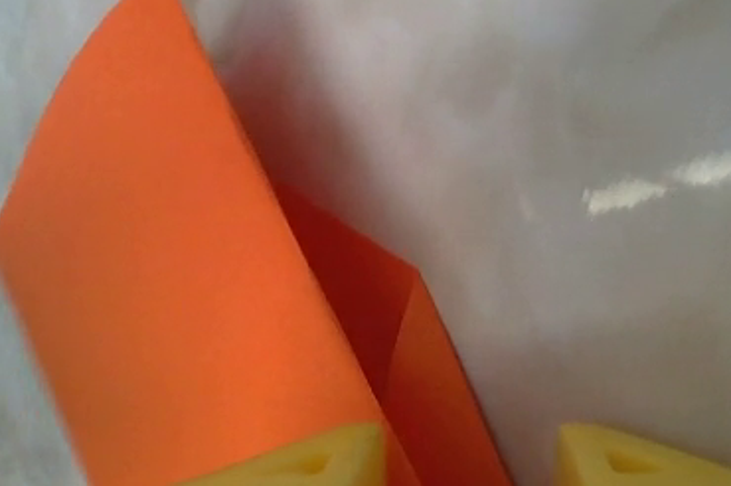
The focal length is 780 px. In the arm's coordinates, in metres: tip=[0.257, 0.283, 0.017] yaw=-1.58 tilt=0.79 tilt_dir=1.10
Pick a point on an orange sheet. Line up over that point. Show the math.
Orange sheet: at (196, 346)
Going straight down, the gripper lands at: (499, 444)
Error right in the image ≈ -0.043 m
Error up in the image ≈ 0.007 m
Image right, in the arm's axes = (cos(yaw), sin(yaw)) = (cos(-1.58), sin(-1.58)) = (-0.009, -1.000)
Image up, in the arm's axes = (-sin(yaw), cos(yaw)) = (1.000, -0.009)
Move = error right * image right + error up * image up = -0.043 * (-0.009, -1.000) + 0.007 * (1.000, -0.009) = (0.007, 0.043) m
New position = tip + move = (0.257, 0.283) + (0.007, 0.043) = (0.264, 0.326) m
Distance to move = sqrt(0.007^2 + 0.043^2) = 0.044 m
Lined up before moving (within 0.02 m)? 0.044 >= 0.02, so no
